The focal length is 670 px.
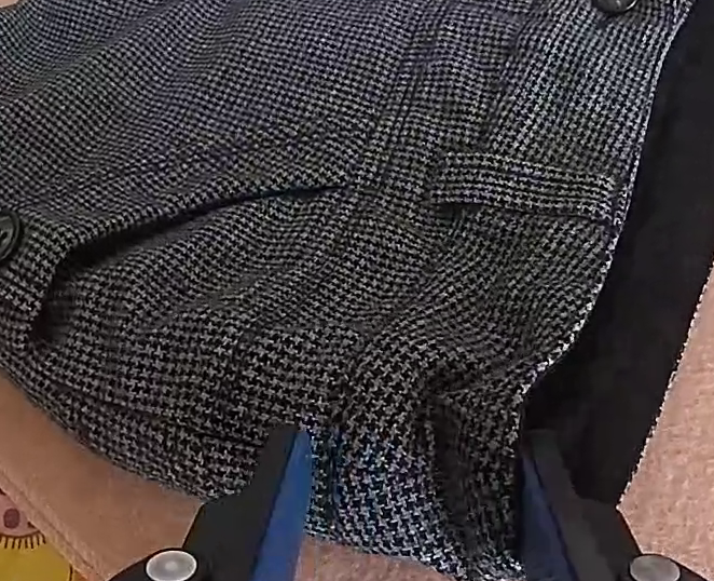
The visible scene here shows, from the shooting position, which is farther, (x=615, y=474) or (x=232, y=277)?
(x=232, y=277)

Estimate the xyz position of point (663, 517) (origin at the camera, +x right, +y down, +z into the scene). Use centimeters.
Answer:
(7.0, 5.3, 13.6)

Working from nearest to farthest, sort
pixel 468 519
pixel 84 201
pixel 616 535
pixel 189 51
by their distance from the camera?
pixel 616 535 → pixel 468 519 → pixel 84 201 → pixel 189 51

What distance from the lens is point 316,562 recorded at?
150 mm

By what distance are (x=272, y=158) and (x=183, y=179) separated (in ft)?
0.096

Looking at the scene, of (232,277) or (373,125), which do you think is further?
(373,125)

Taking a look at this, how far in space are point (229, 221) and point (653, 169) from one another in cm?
12.4

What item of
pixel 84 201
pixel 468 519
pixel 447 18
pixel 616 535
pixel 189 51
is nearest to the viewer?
pixel 616 535

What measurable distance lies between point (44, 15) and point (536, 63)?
20.6 centimetres

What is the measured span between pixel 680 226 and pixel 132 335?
0.482 feet

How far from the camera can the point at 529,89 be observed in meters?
0.192

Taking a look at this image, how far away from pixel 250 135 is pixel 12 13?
13.7 centimetres

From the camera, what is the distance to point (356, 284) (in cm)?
16.8

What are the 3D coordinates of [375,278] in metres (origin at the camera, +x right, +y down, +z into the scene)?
(0.005, -0.003, 0.170)

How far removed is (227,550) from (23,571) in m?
0.123

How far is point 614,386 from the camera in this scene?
147 mm

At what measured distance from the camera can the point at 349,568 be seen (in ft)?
0.484

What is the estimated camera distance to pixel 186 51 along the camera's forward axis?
0.242 metres

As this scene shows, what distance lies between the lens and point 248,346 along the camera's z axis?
14.5 cm

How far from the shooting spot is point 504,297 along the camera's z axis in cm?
15.7

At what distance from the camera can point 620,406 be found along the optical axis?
14.5cm

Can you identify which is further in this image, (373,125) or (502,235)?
(373,125)

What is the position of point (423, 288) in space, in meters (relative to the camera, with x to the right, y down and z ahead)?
(0.016, 0.000, 0.165)
